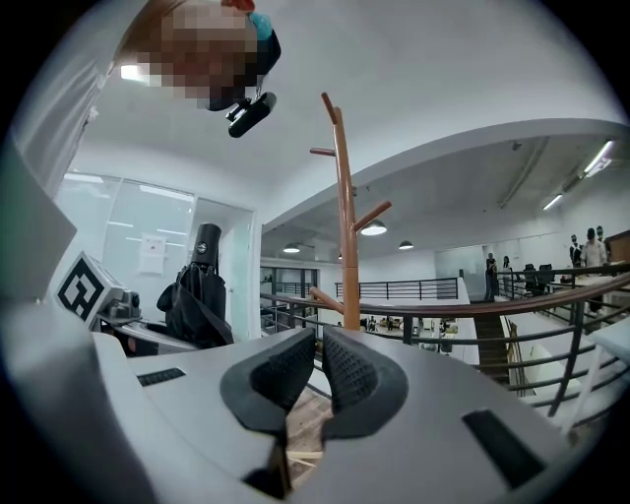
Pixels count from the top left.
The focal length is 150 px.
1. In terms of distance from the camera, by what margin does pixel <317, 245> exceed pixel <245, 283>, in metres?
3.49 meters
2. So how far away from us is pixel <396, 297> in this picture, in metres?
5.50 meters
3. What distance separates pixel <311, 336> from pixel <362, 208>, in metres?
4.41 meters
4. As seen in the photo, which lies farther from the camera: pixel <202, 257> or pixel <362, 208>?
pixel <362, 208>
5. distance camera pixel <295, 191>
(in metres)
1.96 meters
